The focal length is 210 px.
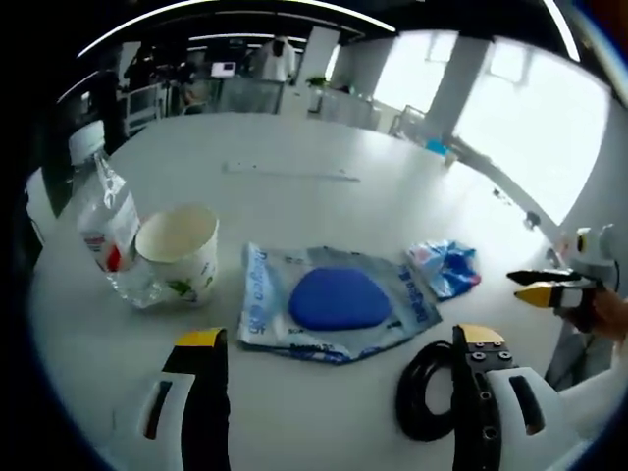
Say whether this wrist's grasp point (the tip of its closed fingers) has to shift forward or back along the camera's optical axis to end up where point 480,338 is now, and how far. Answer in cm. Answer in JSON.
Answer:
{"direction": "back", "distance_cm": 4.6}

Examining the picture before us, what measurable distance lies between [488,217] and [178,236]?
0.819 meters

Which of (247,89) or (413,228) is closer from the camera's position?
(413,228)

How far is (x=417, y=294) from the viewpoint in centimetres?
23.4

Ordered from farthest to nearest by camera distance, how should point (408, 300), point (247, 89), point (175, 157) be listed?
point (247, 89)
point (175, 157)
point (408, 300)

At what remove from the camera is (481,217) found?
0.555 m

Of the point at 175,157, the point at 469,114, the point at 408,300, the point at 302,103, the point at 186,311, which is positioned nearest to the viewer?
the point at 186,311

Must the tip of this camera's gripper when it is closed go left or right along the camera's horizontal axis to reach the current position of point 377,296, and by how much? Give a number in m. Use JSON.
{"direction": "right", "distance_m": 0.051}

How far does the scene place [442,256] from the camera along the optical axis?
254 mm

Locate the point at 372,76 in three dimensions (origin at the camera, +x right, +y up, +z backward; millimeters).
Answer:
(847, 3607, -3461)

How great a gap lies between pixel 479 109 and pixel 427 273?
2697mm

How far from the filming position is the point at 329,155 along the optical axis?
0.524 m

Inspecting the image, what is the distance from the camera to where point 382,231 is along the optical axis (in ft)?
1.101

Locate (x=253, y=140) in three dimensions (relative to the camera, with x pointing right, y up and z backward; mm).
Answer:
(-220, 274, -496)

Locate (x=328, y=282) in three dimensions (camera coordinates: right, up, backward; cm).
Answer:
(-0.6, -4.4, -22.0)

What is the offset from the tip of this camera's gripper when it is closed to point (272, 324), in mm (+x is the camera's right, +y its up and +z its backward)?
(-52, -24, -46)

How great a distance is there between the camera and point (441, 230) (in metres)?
0.400

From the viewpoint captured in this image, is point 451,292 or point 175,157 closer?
point 451,292

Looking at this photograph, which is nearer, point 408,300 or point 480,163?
point 408,300

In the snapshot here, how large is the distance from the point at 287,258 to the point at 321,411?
0.526 ft

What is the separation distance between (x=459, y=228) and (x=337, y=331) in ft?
1.339

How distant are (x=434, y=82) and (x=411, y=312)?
351.1 centimetres

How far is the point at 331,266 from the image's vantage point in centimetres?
23.7

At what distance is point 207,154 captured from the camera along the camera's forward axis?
1.266 feet

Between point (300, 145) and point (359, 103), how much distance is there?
3.775ft

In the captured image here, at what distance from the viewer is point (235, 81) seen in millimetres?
952

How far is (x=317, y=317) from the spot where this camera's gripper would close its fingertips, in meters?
0.068
